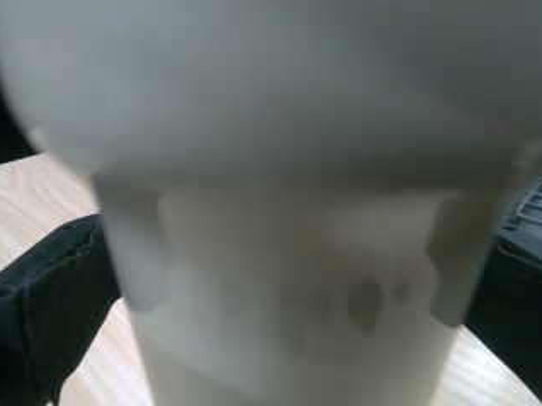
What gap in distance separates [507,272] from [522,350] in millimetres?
15

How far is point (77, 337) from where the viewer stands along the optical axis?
71 mm

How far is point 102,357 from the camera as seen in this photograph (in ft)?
0.598

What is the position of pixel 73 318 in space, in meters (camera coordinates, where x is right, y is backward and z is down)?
(-0.039, -0.070, 0.023)

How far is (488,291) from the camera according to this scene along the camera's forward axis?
7.7 centimetres

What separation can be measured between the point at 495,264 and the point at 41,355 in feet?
0.284

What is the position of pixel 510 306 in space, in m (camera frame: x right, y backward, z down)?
(0.046, -0.074, 0.020)

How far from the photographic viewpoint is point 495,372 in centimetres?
18.5

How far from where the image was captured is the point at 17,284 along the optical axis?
60 mm

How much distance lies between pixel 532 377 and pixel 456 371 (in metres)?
0.130

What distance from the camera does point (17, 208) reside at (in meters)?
0.310

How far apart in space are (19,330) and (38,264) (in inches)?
0.52

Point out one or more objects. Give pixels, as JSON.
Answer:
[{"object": "cup", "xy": [293, 253]}]

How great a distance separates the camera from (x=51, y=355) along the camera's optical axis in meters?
0.063

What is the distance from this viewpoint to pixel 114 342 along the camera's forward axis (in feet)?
0.626

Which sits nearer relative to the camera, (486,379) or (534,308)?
(534,308)
